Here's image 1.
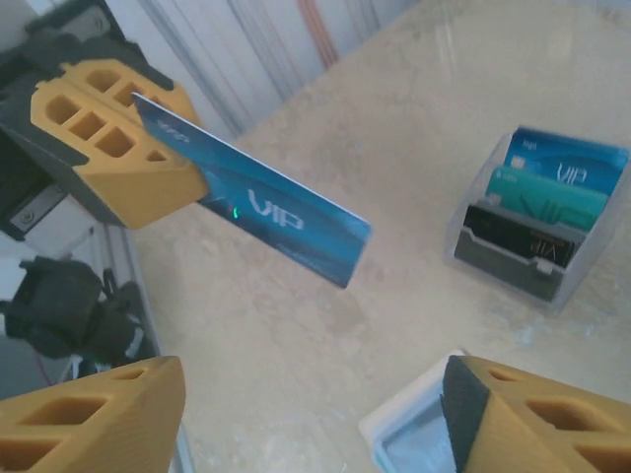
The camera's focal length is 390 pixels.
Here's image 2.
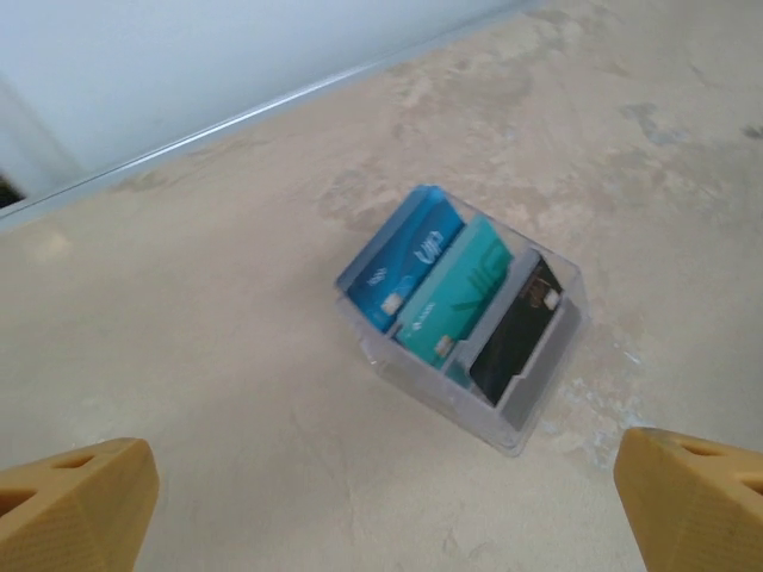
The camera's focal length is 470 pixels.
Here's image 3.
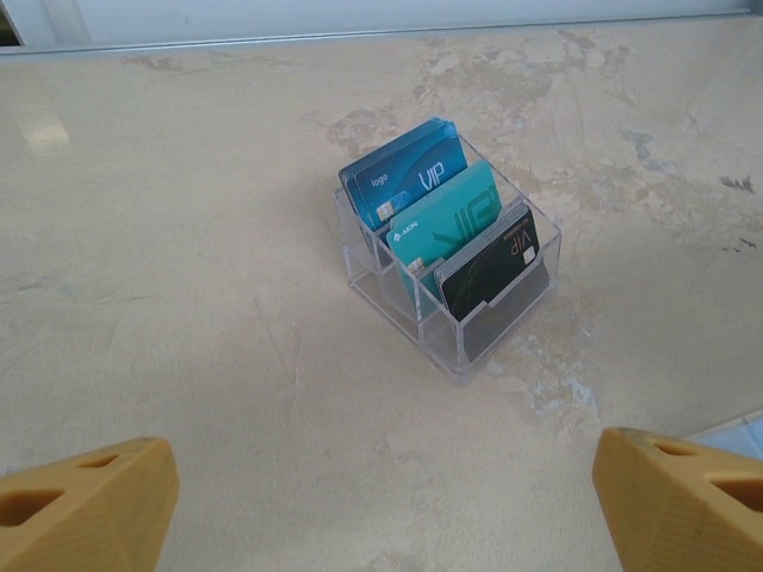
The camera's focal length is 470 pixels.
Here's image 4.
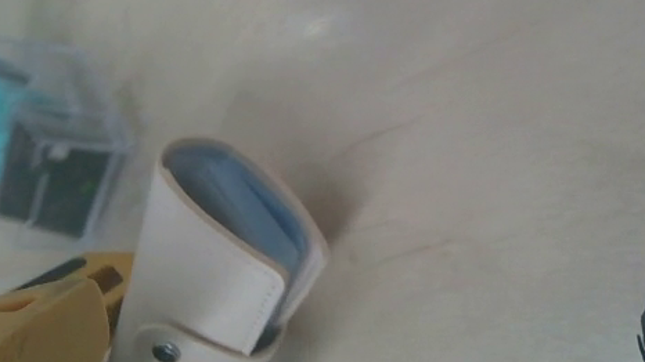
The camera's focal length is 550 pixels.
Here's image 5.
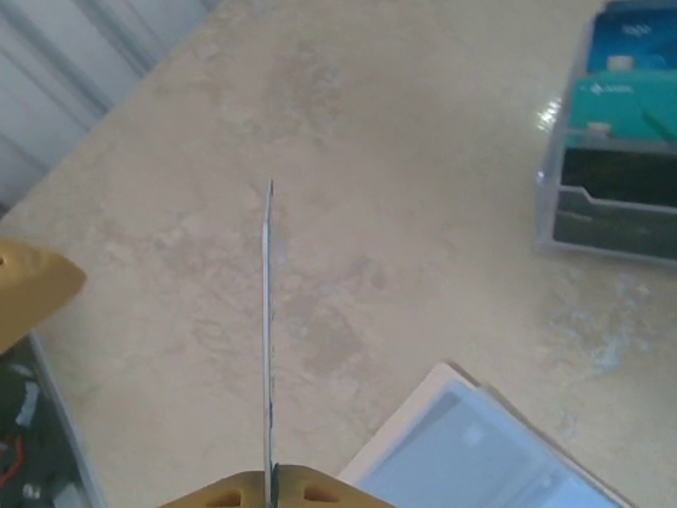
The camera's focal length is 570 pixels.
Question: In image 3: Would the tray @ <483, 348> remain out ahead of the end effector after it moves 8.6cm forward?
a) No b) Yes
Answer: b

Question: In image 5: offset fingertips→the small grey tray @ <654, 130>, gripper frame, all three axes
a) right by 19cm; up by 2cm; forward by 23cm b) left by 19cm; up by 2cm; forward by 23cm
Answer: a

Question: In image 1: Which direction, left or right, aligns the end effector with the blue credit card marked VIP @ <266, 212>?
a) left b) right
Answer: a

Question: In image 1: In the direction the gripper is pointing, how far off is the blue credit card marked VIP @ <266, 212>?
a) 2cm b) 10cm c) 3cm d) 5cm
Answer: d

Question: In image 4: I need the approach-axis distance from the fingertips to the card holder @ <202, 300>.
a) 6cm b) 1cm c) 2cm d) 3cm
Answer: a

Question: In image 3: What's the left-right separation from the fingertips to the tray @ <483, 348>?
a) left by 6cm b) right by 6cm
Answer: b

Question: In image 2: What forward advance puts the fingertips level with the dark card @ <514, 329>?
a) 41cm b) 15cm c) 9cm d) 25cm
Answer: b

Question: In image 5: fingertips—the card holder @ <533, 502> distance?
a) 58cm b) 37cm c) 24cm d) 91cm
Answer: c

